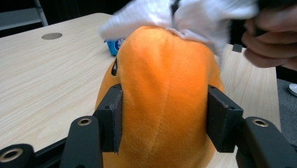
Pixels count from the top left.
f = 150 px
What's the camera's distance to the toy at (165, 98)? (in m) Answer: 0.077 m
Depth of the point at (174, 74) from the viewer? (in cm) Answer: 8.0 cm
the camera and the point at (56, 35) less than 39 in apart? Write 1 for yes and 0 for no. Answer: 1
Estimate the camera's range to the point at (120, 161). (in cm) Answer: 8.2 cm
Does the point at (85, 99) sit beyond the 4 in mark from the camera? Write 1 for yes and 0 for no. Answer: 1
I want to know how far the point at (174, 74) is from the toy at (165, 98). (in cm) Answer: 1.4 cm
